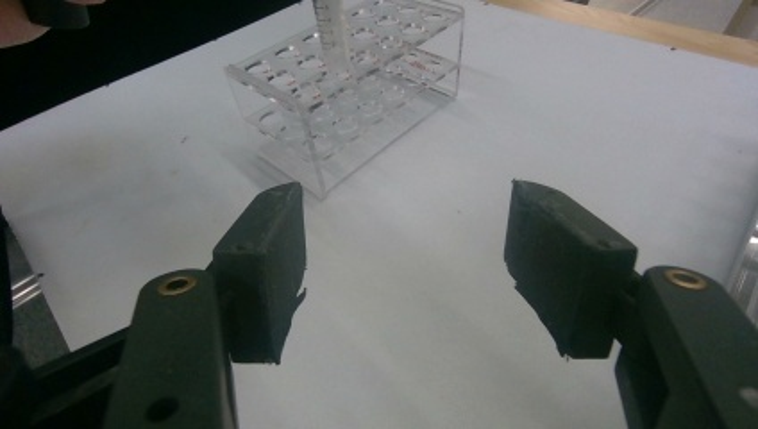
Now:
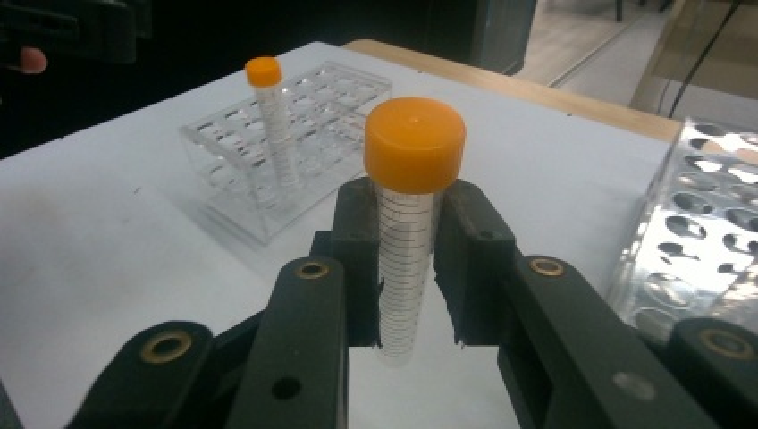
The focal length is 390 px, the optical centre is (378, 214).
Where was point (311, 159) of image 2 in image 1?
[370, 104]
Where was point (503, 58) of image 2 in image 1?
out of view
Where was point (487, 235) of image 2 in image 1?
on the gripper
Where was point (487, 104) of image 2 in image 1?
[568, 39]
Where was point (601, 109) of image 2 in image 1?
[712, 42]
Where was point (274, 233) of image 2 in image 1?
[330, 187]
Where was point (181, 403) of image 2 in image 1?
on the gripper
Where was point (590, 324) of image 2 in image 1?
on the gripper
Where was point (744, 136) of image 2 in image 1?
out of view
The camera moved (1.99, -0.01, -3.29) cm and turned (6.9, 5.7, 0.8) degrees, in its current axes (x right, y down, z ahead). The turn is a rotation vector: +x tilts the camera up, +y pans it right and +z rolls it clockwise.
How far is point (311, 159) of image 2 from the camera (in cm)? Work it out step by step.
Same point in image 1: (370, 104)
Lens distortion: small
Corrected for the turn = (370, 104) rotated by (-6.9, -5.7, -0.8) degrees = (330, 153)
Disparity in x = 330 − 311 = 19 px
Pixels from centre = 330 − 378 = -48 px
Depth = (focal length × move right − pixels from centre × move ahead) / disparity = (390 × 1.99 − (-48) × (-3.29)) / 19 = (776.1 − 157.92) / 19 = 618.18 / 19 = 32.5 cm
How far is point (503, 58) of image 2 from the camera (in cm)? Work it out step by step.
Same point in image 1: out of view, so can't triangulate
Estimated depth ≈ 179.2 cm
